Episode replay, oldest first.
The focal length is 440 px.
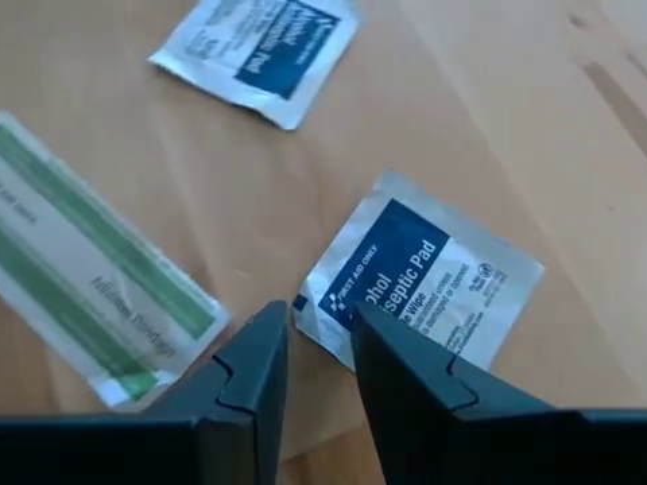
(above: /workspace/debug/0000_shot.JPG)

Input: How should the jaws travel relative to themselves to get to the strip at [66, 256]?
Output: Left: 2.7 in; up: 0.5 in; forward: 0.4 in
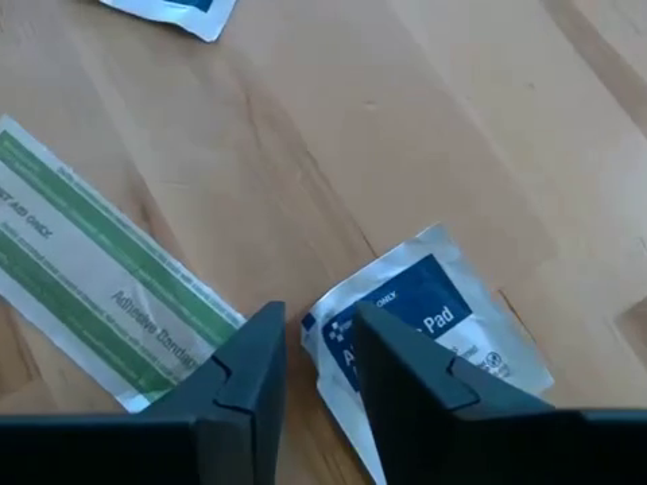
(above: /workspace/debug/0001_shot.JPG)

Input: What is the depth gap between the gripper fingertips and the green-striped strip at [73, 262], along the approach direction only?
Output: 0.3 in
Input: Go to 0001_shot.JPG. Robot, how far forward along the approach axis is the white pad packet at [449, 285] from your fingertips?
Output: 0.4 in
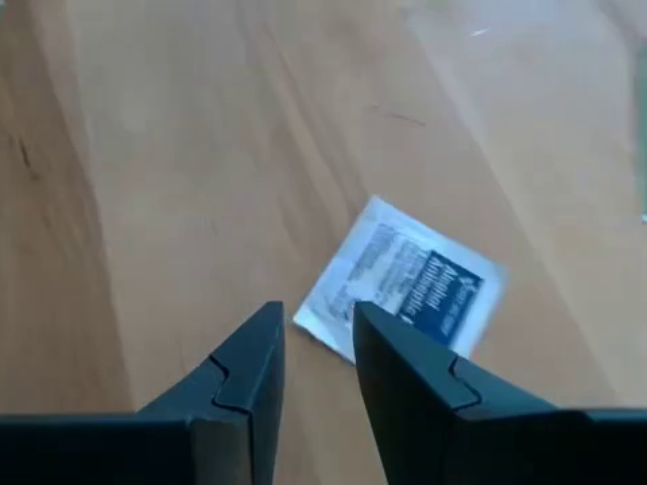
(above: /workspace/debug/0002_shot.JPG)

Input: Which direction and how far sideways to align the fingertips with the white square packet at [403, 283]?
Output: Right: 1.1 in
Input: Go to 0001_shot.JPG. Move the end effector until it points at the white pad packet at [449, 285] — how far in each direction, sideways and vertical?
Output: Right: 1.4 in; up: 0.1 in
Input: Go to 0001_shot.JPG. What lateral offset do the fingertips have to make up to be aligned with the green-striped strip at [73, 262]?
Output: Left: 2.6 in
